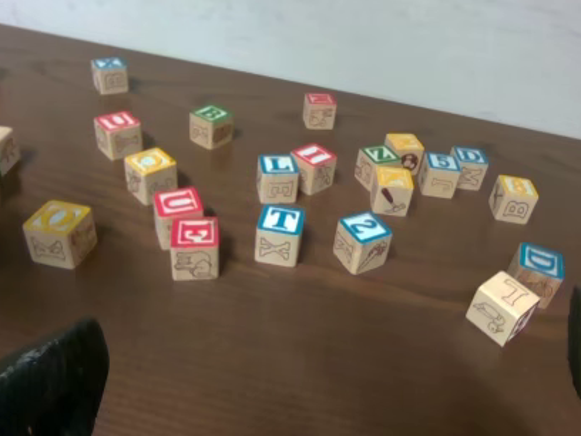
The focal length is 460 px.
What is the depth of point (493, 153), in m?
0.52
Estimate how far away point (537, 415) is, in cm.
25.9
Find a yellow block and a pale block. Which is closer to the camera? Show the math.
Yellow block: pixel (148, 161), depth ≈ 35.6 cm
Pale block: pixel (278, 231), depth ≈ 31.0 cm
Compare the depths: 31.0 < 35.6
Closer: pale block
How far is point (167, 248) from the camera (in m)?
0.32
